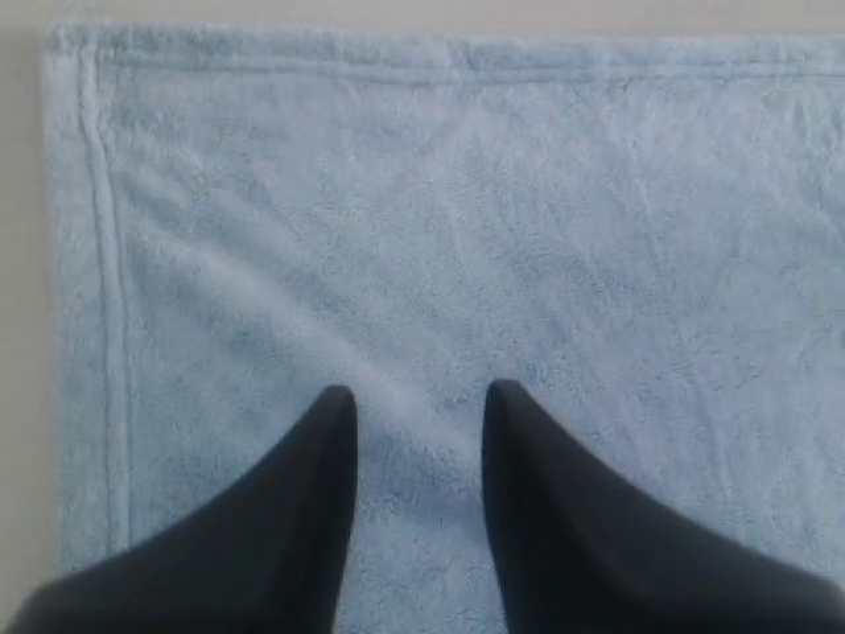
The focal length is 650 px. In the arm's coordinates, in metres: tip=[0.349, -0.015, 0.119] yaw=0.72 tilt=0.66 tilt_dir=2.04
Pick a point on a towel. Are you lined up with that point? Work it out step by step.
Towel: pixel (412, 221)
Where the gripper would land, going straight down: (355, 467)
Offset right in the picture ≈ 0.022 m
Offset up in the picture ≈ 0.102 m
Picture right, in the arm's axes = (cos(yaw), sin(yaw)) = (cos(0.72), sin(0.72)) = (0.752, 0.659)
Picture up, in the arm's axes = (-sin(yaw), cos(yaw)) = (-0.659, 0.752)
Move = offset right * picture right + offset up * picture up = 0.022 * (0.752, 0.659) + 0.102 * (-0.659, 0.752) = (-0.051, 0.091) m
Target = tip + move = (0.349, -0.015) + (-0.051, 0.091) = (0.298, 0.076) m
Length of the move = sqrt((-0.051)^2 + 0.091^2) = 0.104 m
Lined up (within 0.02 m)? 0.104 >= 0.02, so no
